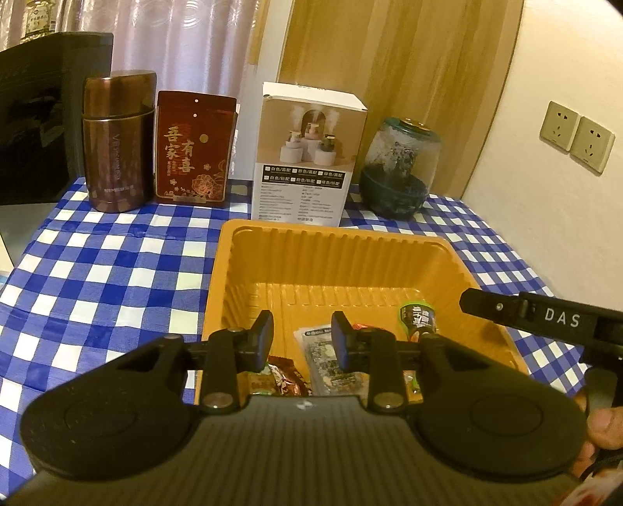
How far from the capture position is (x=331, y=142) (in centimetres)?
35.7

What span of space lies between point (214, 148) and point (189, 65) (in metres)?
0.983

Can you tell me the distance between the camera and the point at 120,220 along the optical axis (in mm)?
349

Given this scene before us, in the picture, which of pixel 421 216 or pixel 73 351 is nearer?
pixel 73 351

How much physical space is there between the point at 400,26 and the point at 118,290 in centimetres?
58.4

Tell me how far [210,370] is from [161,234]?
1.050 ft

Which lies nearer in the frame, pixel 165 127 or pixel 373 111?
pixel 165 127

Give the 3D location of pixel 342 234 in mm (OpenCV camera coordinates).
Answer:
(42, -13, 316)

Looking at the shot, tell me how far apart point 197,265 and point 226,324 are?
0.133 m

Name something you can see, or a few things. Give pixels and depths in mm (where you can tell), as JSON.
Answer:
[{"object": "brown wrapped candy", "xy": [284, 375], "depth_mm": 218}, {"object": "green-topped snack pouch", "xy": [416, 317], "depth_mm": 294}, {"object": "orange tray", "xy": [331, 241], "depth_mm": 316}, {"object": "grey printed packet", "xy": [331, 364]}, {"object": "blue checked table", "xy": [116, 272], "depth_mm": 277}]

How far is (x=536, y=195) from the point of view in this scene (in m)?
0.458

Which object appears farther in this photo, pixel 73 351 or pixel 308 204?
pixel 308 204

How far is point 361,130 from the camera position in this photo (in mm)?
354

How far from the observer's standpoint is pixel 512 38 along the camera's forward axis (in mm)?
408

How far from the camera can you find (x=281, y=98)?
31.5 centimetres

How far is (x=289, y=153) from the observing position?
0.359m

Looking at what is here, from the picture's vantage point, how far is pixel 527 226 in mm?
488

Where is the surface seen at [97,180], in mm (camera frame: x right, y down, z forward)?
(-290, -91, 325)
